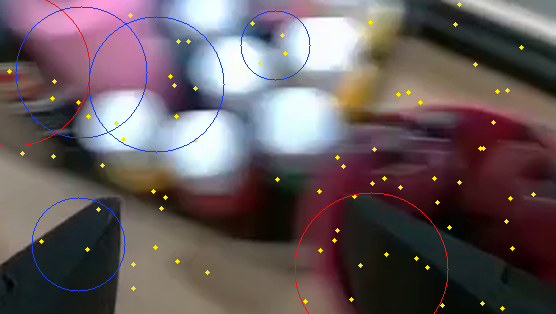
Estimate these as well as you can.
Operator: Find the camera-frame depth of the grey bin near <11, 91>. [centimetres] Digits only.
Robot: 23.9
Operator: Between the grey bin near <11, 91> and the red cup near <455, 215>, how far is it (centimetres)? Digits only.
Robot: 18.9
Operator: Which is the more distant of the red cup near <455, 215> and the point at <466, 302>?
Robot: red cup near <455, 215>
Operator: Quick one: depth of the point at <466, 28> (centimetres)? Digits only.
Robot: 31.6
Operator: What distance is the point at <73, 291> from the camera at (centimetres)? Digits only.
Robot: 7.3
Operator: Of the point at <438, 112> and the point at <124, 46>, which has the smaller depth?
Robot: point at <438, 112>
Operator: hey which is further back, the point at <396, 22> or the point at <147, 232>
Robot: point at <147, 232>
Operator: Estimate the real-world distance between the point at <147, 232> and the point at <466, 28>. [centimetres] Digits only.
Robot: 20.3
